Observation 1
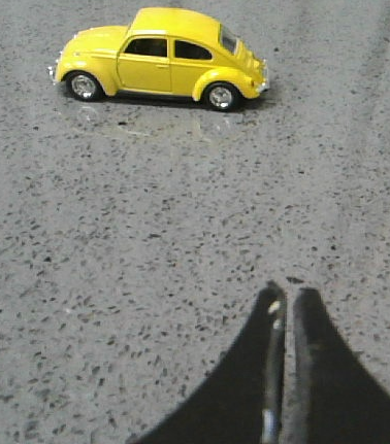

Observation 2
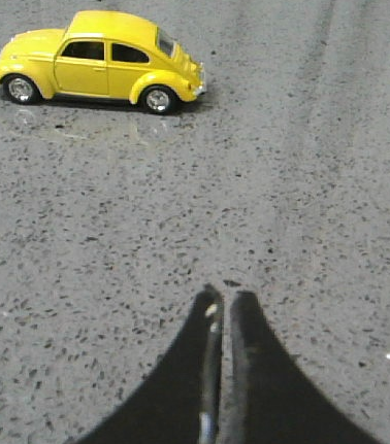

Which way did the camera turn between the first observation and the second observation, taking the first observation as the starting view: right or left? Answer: right
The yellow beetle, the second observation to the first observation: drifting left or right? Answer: right
